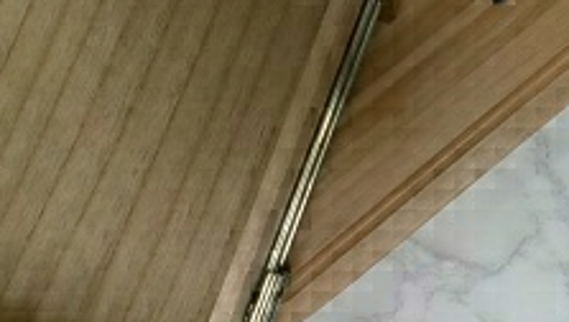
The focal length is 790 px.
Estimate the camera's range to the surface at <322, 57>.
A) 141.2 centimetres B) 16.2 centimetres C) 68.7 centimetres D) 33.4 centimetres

D

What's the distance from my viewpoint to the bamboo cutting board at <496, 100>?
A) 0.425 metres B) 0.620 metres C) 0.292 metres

A

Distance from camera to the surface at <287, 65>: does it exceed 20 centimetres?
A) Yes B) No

A

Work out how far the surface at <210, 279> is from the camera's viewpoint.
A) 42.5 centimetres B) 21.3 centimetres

A

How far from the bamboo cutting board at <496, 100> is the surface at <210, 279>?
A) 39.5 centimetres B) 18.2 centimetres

B

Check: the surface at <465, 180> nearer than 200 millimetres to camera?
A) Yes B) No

B

